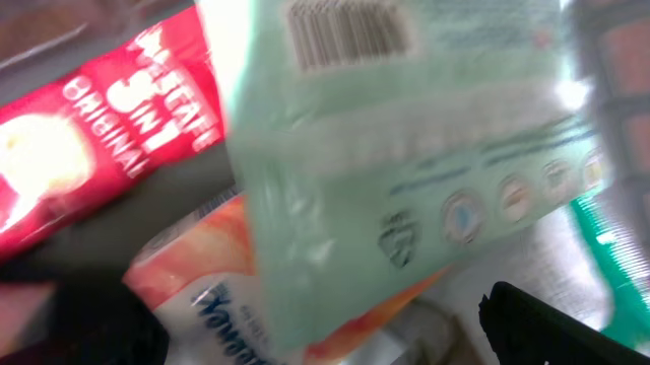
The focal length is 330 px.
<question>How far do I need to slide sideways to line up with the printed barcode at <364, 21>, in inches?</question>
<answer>right: 0.4 in</answer>
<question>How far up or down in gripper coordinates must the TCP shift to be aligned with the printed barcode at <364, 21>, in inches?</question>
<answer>up: 2.8 in</answer>
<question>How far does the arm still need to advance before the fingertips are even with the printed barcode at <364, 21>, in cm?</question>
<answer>2.5 cm</answer>
